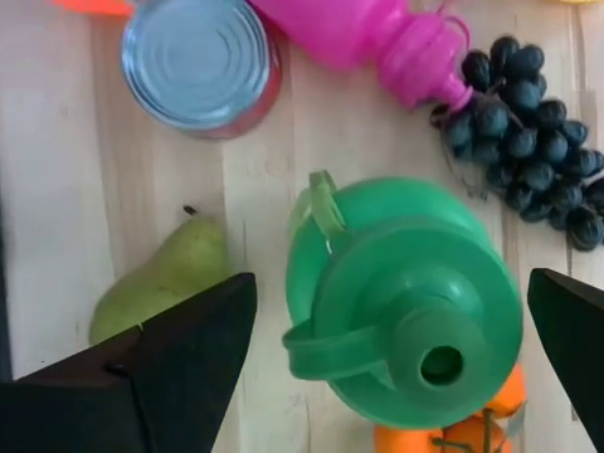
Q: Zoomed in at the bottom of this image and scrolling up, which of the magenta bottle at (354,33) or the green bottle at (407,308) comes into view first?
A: The green bottle.
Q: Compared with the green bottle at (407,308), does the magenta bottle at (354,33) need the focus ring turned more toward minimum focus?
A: No.
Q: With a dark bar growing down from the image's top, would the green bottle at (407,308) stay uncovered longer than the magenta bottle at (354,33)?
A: Yes.
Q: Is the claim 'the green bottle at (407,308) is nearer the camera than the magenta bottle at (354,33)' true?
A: Yes.
